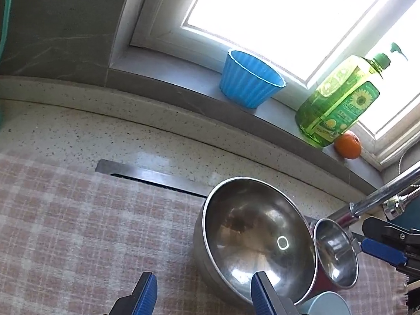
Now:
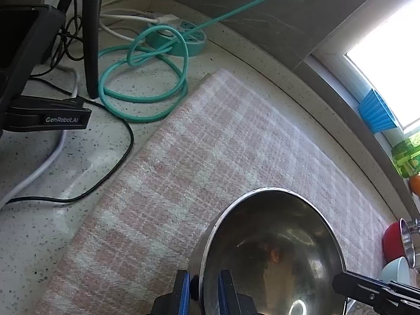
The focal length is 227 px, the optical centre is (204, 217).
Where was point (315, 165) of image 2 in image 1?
[124, 224]
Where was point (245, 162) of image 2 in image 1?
[9, 285]
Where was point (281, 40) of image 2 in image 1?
[75, 59]
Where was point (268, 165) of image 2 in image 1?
[37, 273]
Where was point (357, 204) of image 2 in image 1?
hidden
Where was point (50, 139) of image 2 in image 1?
out of view
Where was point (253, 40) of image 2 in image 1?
[50, 76]
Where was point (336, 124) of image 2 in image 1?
[190, 122]
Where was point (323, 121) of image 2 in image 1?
[171, 126]
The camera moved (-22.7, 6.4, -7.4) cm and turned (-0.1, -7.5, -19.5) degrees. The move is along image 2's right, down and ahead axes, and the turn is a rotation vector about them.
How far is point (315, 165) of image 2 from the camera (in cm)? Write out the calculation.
Match in image 1: (124, 224)
Lens distortion: too large to triangulate
Estimated depth: about 31.9 cm
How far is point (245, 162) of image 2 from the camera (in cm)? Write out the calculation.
Match in image 1: (9, 285)
Lens distortion: too large to triangulate
Estimated depth: about 25.2 cm
